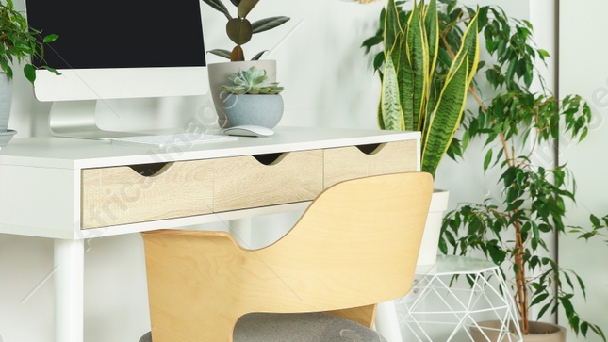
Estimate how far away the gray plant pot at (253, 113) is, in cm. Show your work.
Endpoints: (225, 110), (283, 110)
Actual span ≈ 13.6 cm
Span in the image = 283 - 225 = 58 px
Focal length ≈ 1340 px
Distance = focal length × actual span / span in the image = 1340 × 13.6 / 58 = 314.2 cm
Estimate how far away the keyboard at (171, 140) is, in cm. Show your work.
Endpoints: (105, 138), (237, 138)
Actual span ≈ 28.1 cm
Span in the image = 237 - 105 = 132 px
Distance = focal length × actual span / span in the image = 1340 × 28.1 / 132 = 285.3 cm
